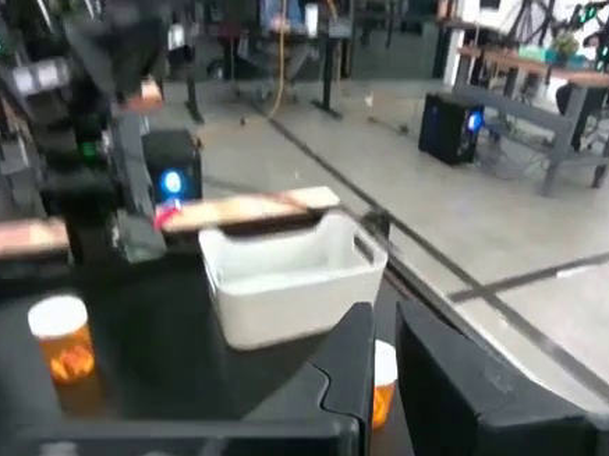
Input: Would shifting the gripper slightly rightward, as seen by the camera, bring it nearer to the white cap @ (59, 314)?
A. no B. yes
Output: A
Input: Suppose two copies of the white cap @ (59, 314) slid sideways at the same speed in opposite directions. Which way, left or right, is the one that exits the photo last going?
A. right B. left
Output: A
